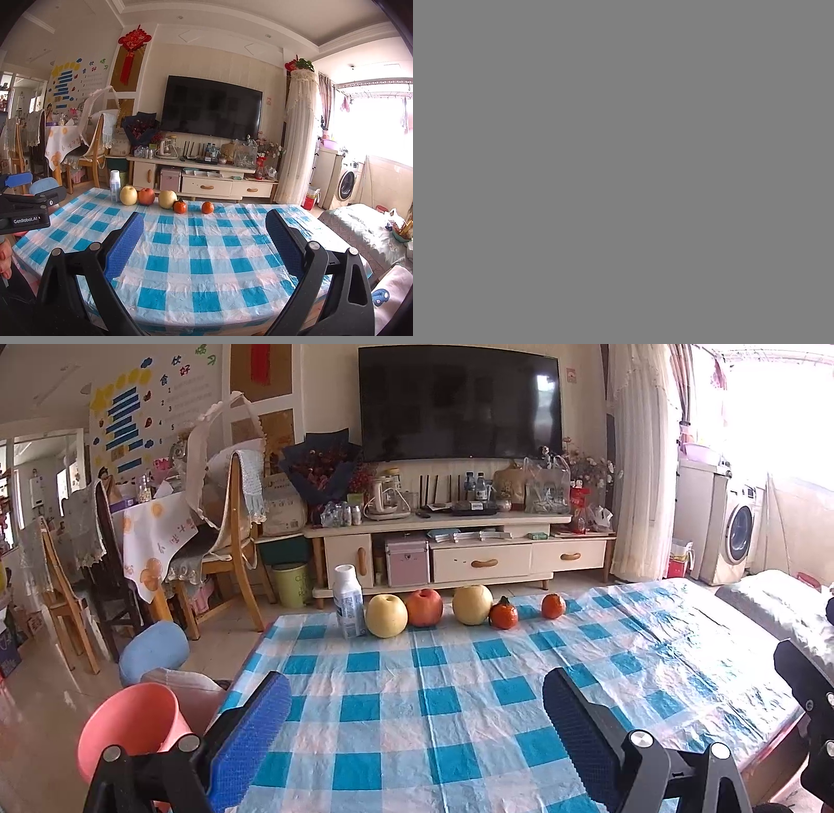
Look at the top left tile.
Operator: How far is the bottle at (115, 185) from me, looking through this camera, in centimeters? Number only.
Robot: 59.1
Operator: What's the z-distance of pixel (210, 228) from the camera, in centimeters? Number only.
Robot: 53.8
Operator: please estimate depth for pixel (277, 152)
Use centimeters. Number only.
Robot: 180.2
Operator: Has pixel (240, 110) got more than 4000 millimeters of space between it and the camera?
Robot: no
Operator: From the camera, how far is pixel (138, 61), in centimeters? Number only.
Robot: 160.5
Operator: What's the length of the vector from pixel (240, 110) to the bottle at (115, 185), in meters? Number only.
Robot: 1.709
